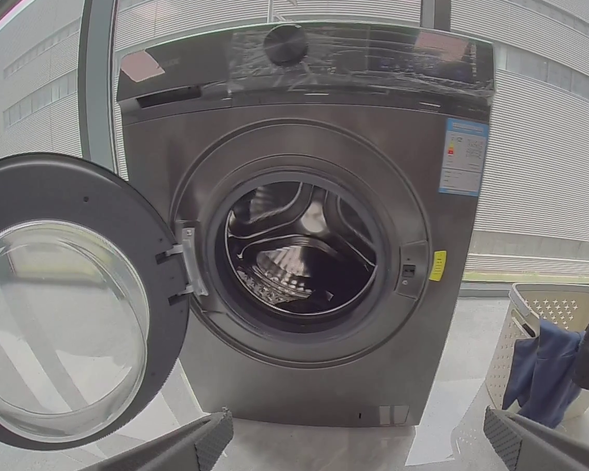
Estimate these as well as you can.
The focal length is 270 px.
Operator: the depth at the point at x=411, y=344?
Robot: The depth at the point at x=411, y=344 is 459 mm.
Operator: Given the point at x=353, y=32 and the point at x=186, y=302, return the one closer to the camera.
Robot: Of the point at x=353, y=32 and the point at x=186, y=302, the camera is closer to the point at x=353, y=32.
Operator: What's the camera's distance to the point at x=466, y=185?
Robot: In this image, the depth of the point at x=466, y=185 is roughly 354 mm.
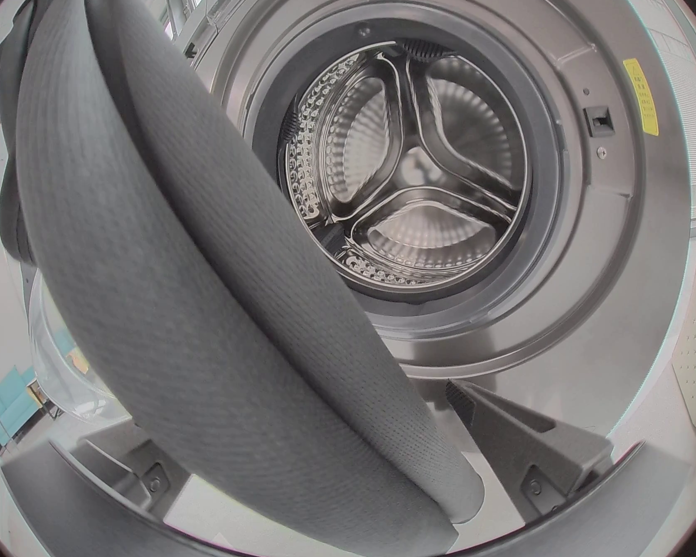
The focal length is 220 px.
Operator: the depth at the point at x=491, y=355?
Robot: The depth at the point at x=491, y=355 is 196 mm.
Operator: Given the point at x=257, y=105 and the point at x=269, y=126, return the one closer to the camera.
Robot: Of the point at x=257, y=105 and the point at x=269, y=126, the camera is closer to the point at x=257, y=105.
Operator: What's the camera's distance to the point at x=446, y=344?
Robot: In this image, the depth of the point at x=446, y=344 is roughly 217 mm.
